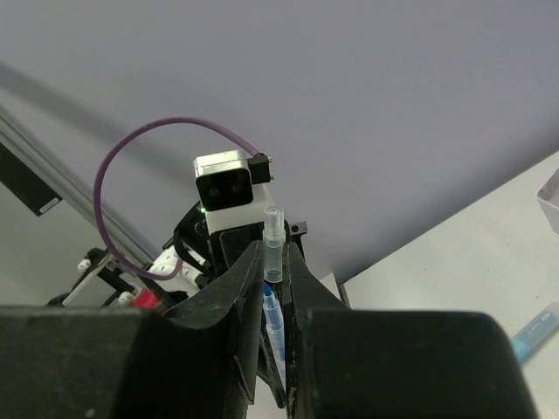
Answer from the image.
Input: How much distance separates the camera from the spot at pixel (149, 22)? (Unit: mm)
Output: 588 mm
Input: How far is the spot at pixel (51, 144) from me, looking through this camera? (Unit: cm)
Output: 66.6 cm
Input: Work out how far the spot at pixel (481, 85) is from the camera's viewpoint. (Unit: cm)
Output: 65.7 cm
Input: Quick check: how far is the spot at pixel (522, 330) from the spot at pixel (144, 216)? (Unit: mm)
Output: 692 mm
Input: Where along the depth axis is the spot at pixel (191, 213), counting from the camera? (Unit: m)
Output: 0.333 m
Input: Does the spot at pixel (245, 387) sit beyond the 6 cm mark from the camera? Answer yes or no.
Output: Yes
